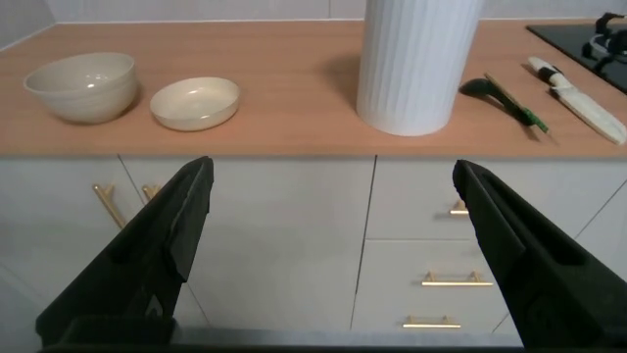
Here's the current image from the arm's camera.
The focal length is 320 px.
Pixel [404, 289] nearer to the lens than pixel [84, 132]? Return a boolean.
False
distance from pixel [404, 289] to pixel [20, 168]?
I get 68.0 centimeters.
Would pixel [20, 168] be more than 100 centimeters from the camera in this shot? Return a boolean.
False
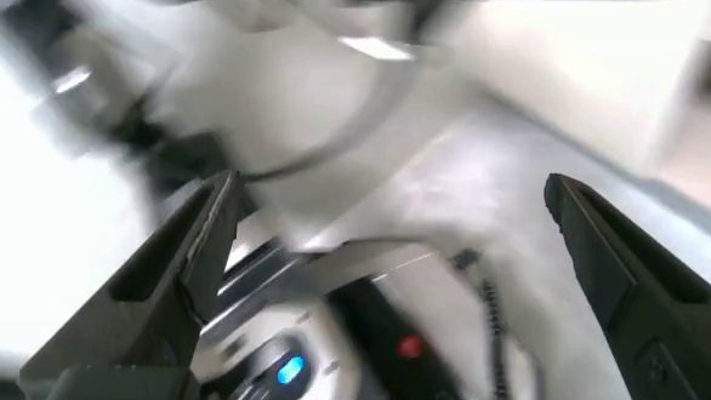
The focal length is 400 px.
Pixel [405, 229] nearer to the lens than pixel [585, 113]? Return a boolean.
False
distance from pixel [430, 341] to pixel [585, 113]?
I get 46.4 centimeters.
Would pixel [430, 341] be more than 20 centimeters from the camera in this shot? Return a boolean.
True
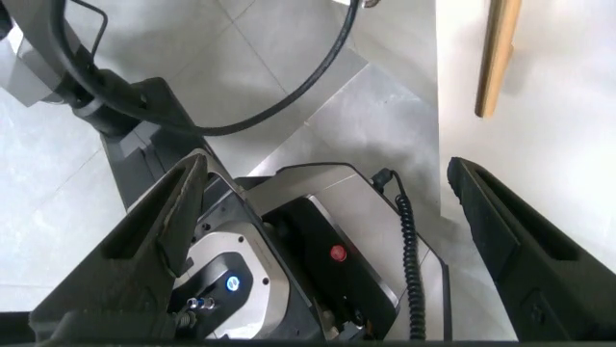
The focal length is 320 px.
Pixel [355, 109] nearer to the lens than pixel [442, 229]? Return a boolean.
False
distance from pixel [397, 103] to pixel [269, 19]?
I get 38.7 centimeters.
Would pixel [395, 95] be more than 110 centimeters from the camera in this shot? Return a boolean.
False
